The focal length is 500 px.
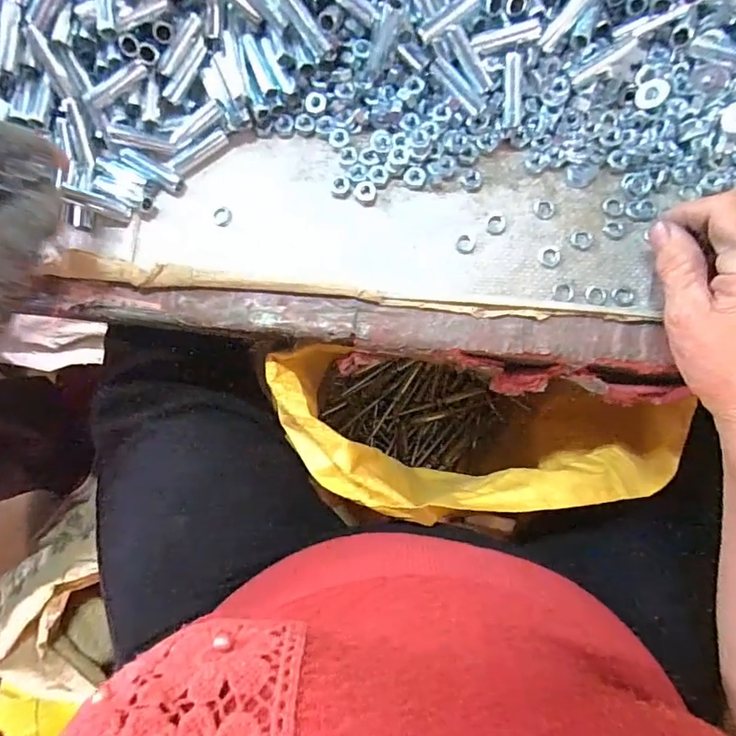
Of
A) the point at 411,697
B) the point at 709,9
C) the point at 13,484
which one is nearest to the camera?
the point at 411,697

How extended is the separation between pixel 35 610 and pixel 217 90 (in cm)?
61.0

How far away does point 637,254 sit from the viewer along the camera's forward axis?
0.321 m

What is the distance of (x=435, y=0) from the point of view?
308mm

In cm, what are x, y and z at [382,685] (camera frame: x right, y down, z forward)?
(0.6, 12.7, 19.9)

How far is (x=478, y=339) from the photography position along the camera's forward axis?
12.82 inches

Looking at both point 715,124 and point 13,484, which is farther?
point 13,484

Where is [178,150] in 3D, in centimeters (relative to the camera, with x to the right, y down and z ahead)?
(-12.9, -14.7, 33.8)

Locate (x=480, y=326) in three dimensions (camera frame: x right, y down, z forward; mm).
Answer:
(74, -27, 327)

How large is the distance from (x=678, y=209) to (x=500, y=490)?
8.68 inches

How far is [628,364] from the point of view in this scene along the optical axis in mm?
317

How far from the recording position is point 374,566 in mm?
308

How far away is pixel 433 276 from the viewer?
0.329m

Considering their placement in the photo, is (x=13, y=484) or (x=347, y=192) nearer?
(x=347, y=192)

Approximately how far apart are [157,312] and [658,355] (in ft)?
1.079

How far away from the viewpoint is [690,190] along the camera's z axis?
0.319 metres

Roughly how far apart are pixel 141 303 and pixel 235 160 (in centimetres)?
11.9

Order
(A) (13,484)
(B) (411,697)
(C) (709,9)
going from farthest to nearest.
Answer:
(A) (13,484) > (C) (709,9) > (B) (411,697)

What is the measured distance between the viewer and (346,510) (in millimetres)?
433

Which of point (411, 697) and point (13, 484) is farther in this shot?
point (13, 484)

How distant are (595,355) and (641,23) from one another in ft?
0.668

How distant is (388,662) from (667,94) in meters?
0.358

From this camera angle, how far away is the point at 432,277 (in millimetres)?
329
